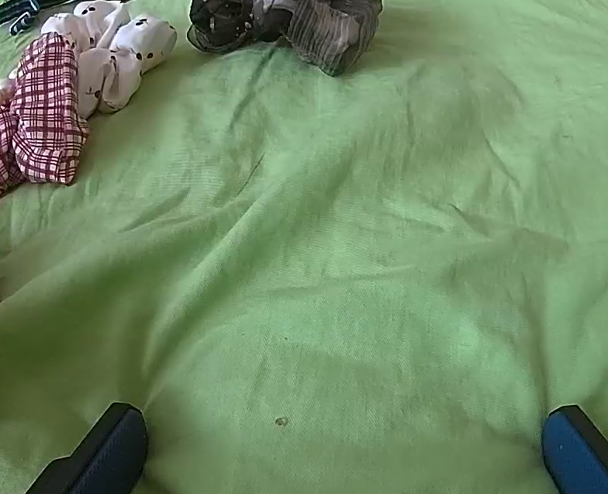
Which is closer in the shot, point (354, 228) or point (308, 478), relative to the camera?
point (308, 478)

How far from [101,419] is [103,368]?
0.80 inches

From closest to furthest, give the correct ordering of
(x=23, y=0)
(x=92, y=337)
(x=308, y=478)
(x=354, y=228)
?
(x=308, y=478), (x=92, y=337), (x=354, y=228), (x=23, y=0)

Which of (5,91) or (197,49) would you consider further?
(197,49)

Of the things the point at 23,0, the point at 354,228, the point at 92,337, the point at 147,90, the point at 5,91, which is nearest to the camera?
the point at 92,337

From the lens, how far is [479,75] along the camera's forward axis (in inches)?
7.61

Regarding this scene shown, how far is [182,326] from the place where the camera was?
0.380ft

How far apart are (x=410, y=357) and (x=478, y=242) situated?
0.143ft

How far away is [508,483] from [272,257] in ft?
0.271

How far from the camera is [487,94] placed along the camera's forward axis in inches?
7.18

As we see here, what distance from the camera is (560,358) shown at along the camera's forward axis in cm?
10.2

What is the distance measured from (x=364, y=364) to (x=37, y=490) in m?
0.075

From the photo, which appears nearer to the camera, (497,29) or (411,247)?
(411,247)

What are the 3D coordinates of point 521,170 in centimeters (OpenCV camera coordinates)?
(7.4, -2.7, 15.0)

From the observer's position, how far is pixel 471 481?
83 millimetres

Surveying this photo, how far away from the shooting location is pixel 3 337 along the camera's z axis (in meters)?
0.112

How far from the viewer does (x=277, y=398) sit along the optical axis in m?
0.101

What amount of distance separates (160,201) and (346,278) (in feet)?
0.224

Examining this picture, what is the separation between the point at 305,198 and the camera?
0.144 meters

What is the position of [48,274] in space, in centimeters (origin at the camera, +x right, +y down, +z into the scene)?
(-7.6, 0.7, 12.7)

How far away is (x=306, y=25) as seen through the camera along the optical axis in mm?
181

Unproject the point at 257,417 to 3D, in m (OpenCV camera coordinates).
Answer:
(-0.011, 0.036, 0.098)
